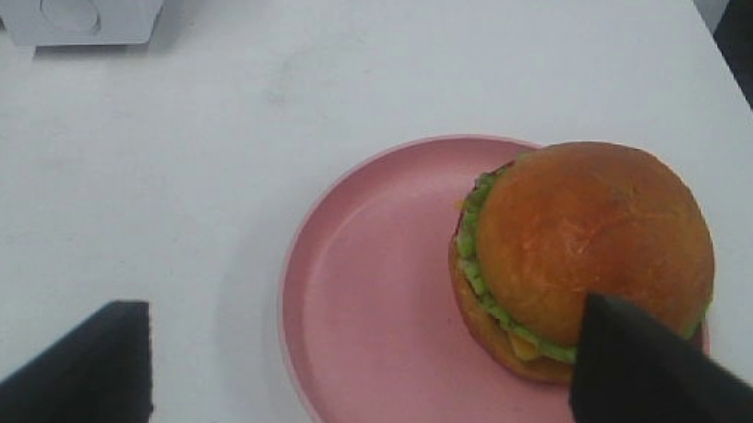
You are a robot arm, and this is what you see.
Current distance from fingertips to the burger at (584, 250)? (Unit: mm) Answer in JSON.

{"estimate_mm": 208}

